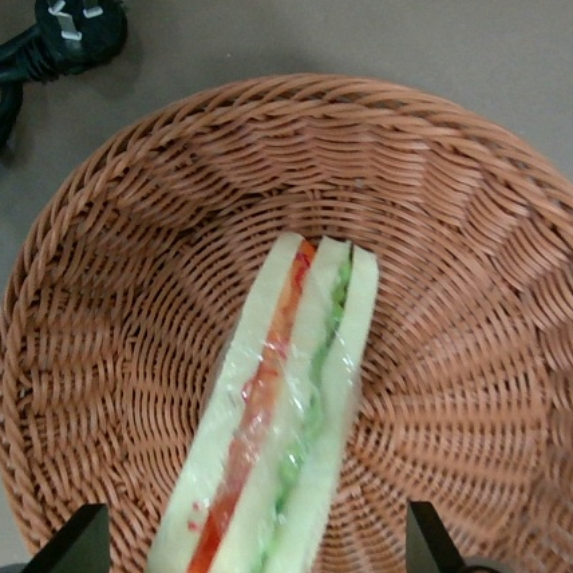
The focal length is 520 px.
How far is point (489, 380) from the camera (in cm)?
23.2
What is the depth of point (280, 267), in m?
0.217
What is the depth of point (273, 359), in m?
0.190
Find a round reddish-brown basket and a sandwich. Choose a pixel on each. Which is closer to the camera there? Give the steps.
Round reddish-brown basket: pixel (520, 395), depth ≈ 23.4 cm
Sandwich: pixel (237, 540), depth ≈ 15.2 cm
Comparison: 15.2 < 23.4
Closer: sandwich
